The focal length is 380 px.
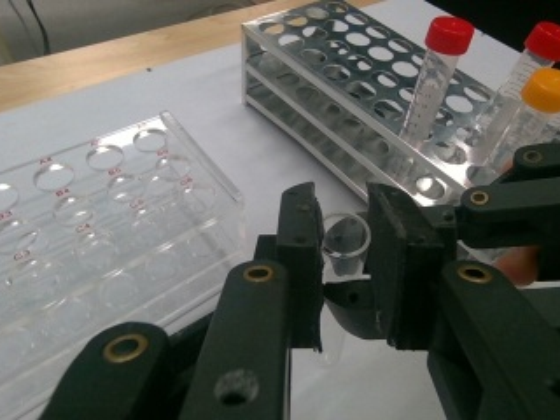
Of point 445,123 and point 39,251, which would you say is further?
point 445,123

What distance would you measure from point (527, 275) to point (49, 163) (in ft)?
0.687

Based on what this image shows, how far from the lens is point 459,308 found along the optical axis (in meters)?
0.062

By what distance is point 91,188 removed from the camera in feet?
0.595

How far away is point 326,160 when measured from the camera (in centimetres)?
28.4

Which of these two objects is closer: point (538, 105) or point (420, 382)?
point (538, 105)

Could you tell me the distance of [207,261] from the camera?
21.1 cm

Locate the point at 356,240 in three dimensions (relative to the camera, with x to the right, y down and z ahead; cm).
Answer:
(2.1, 0.8, 10.2)

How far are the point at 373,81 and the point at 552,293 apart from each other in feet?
0.688

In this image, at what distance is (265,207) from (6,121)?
0.707 feet

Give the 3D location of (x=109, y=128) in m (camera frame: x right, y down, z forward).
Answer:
(-0.135, -0.065, 0.311)

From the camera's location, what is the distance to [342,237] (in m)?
0.103

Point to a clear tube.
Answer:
(345, 240)

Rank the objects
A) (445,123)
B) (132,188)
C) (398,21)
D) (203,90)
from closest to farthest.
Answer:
(132,188), (445,123), (203,90), (398,21)

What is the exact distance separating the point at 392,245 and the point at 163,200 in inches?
4.98

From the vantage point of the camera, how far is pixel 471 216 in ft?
0.349

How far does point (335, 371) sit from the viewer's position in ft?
0.672

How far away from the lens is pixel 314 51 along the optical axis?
270 mm
